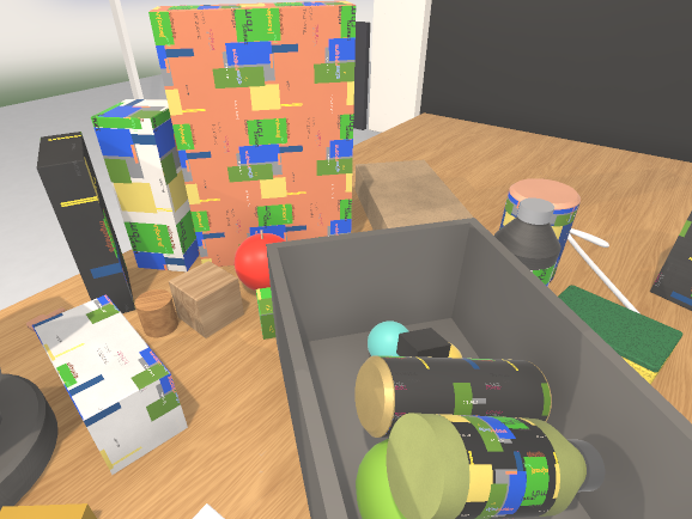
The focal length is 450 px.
(1) Which one's further back, the box at (84,218) or the block at (423,345)?
Solution: box
(2) Which one's further back, the point at (406,227) or the point at (122,368)?
Solution: point at (406,227)
(3) Which one's further back, the point at (629,323) or the point at (337,452)?
Solution: point at (629,323)
(4) Which one's further back, the point at (534,422) or the point at (319,229)?
Solution: point at (319,229)
